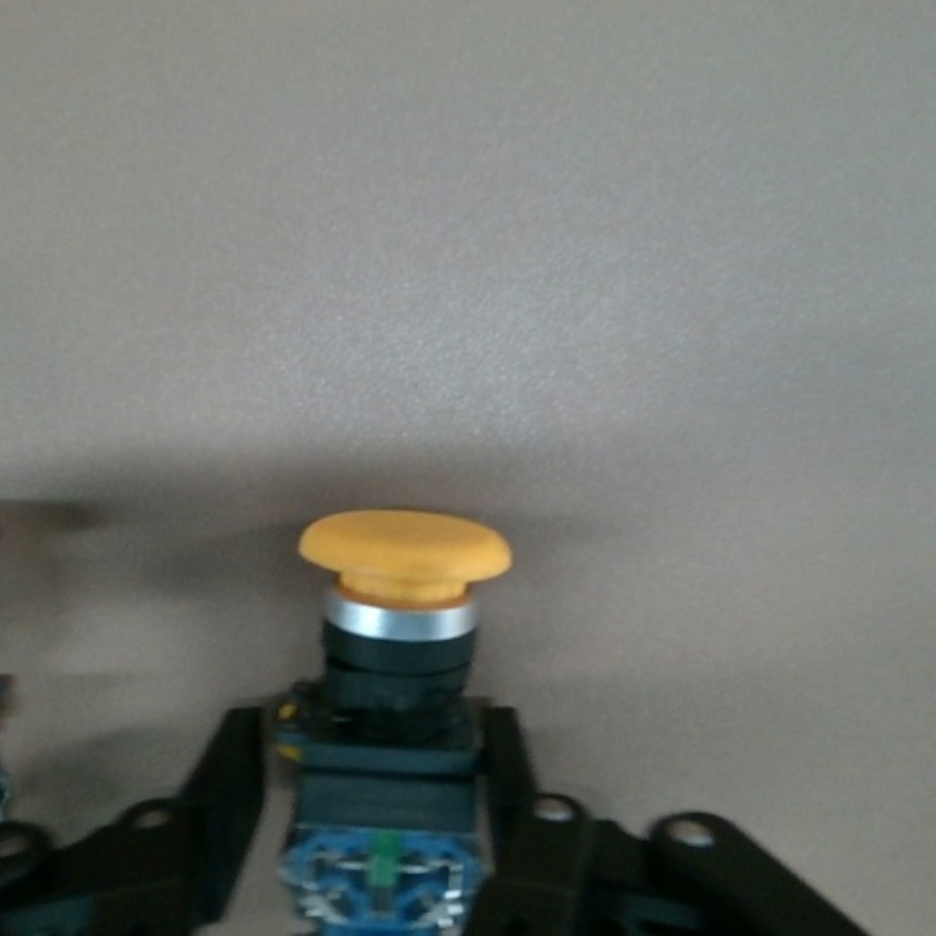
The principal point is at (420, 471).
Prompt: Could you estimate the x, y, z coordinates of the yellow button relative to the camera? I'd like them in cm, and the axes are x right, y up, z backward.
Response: (-0.5, -1.6, -14.0)

